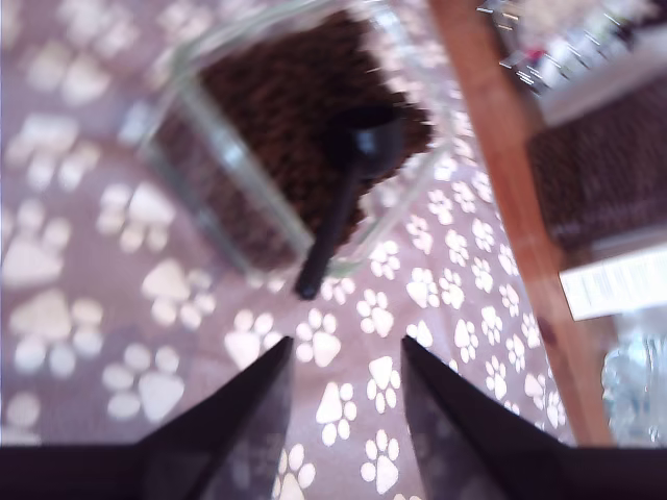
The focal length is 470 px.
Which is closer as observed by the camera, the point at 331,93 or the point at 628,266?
the point at 331,93

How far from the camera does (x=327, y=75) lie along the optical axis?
285 millimetres

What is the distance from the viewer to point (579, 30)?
21.96 inches

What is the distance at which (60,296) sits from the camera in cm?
18.0

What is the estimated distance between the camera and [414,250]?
35.0 centimetres

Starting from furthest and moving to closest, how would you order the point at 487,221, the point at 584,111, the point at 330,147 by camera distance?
the point at 584,111 > the point at 487,221 > the point at 330,147

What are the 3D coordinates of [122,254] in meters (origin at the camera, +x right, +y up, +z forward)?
(-0.092, -0.001, 0.201)

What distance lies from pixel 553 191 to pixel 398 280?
1.046 ft

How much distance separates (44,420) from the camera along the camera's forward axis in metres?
0.164

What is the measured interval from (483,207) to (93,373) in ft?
1.204

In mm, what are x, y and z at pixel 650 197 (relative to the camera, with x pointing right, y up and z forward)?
(320, 57, 489)

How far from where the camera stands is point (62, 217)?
0.619 feet

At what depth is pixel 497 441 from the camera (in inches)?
3.09

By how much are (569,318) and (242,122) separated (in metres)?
0.458

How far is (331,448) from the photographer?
24.9 centimetres

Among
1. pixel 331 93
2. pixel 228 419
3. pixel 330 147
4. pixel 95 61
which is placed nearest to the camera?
pixel 228 419

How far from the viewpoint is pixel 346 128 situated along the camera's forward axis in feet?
0.820

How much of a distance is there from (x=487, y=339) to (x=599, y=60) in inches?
16.18

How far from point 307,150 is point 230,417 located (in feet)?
0.592

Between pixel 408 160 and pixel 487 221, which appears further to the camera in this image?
pixel 487 221

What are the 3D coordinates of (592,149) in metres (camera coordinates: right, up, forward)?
(0.280, 0.114, 0.528)

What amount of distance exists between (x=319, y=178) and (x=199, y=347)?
101mm

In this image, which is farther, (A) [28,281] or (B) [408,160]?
(B) [408,160]
